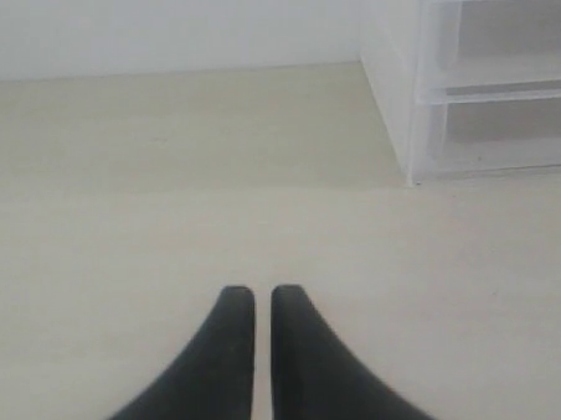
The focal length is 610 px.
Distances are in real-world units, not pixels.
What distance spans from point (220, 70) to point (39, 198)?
26.7 centimetres

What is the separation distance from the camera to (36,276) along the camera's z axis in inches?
16.32

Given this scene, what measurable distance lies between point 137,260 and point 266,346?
1.060ft

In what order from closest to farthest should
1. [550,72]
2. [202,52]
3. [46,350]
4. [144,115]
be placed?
[46,350]
[550,72]
[144,115]
[202,52]

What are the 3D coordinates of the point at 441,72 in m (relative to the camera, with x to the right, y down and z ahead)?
(0.112, -0.096, 0.426)

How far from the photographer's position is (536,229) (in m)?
0.422

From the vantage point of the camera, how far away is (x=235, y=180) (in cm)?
49.5

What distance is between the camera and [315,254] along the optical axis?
1.360ft

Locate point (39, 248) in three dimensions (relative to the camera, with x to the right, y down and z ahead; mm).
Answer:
(-174, 28, 440)

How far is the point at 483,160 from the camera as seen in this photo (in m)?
0.469

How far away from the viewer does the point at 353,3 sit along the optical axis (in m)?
0.631

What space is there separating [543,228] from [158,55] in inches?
17.01

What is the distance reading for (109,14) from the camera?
0.632 m

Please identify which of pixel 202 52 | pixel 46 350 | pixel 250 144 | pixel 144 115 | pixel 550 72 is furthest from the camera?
pixel 202 52

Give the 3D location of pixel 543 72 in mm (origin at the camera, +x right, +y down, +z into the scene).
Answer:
(181, -96, 428)

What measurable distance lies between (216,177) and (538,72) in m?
0.252

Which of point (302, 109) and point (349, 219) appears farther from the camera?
point (302, 109)

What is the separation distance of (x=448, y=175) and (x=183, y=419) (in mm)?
430

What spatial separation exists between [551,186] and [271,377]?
0.405m

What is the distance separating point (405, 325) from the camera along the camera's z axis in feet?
1.179

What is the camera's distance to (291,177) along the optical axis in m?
0.494

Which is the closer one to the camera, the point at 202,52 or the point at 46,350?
the point at 46,350
